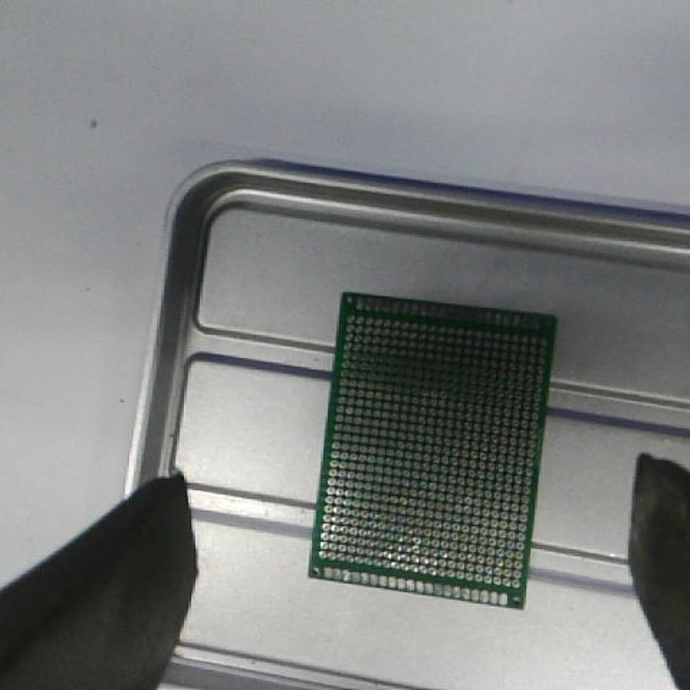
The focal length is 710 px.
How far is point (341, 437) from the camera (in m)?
0.20
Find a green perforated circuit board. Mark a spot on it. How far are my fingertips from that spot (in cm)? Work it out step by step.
Where the fingertips would meet: at (416, 522), depth: about 11.7 cm
Green perforated circuit board: at (426, 502), depth: about 19.7 cm
Forward = object depth - fingertip depth = 19.7 - 11.7 = 8.0 cm
Right of the fingertips: about 0.5 cm
Down from the fingertips: about 1.6 cm
Total distance = sqrt(forward^2 + right^2 + down^2) = sqrt(8.0^2 + 0.5^2 + 1.6^2) = 8.2 cm
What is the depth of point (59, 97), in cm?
21.0
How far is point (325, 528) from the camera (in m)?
0.20
